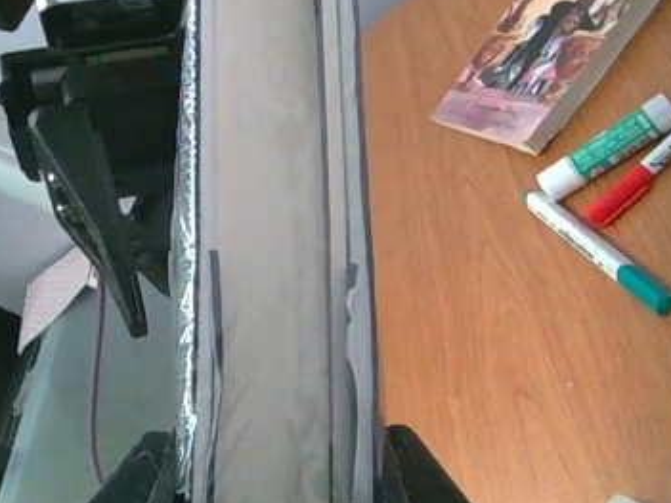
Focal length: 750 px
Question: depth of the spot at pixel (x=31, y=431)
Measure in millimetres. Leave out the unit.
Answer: 863

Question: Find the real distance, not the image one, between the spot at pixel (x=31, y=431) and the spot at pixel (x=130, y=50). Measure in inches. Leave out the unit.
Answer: 28.8

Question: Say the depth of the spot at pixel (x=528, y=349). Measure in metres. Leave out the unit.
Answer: 0.425

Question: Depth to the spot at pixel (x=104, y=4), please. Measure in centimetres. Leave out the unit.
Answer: 20.5

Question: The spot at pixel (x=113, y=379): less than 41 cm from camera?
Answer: nope

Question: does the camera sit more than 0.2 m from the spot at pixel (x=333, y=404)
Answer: nope

